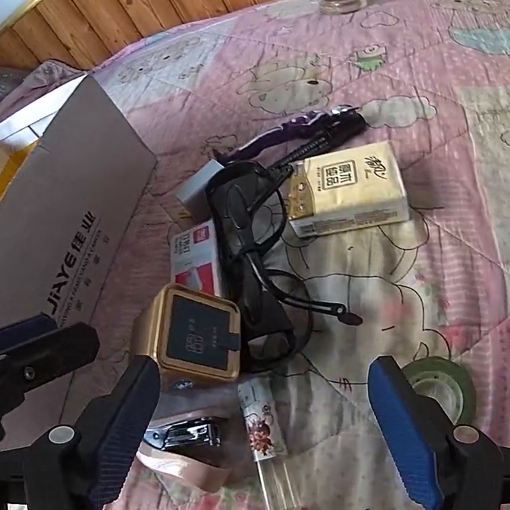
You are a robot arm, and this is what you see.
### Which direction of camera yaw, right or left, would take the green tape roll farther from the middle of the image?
left

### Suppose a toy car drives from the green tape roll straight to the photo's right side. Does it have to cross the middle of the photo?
no

